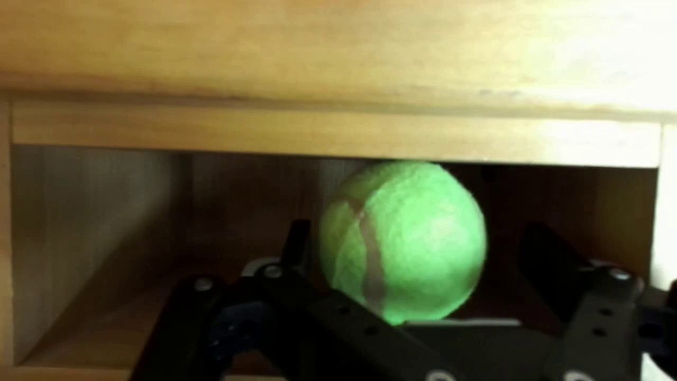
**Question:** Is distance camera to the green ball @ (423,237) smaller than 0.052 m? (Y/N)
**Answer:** N

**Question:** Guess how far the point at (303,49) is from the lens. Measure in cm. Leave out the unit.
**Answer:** 9.4

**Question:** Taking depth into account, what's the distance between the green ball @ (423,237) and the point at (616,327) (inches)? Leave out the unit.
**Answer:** 2.2

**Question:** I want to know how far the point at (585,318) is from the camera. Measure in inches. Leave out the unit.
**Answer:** 3.5

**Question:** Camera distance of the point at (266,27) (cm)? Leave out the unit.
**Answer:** 9.4

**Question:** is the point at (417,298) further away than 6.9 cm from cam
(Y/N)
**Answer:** Y

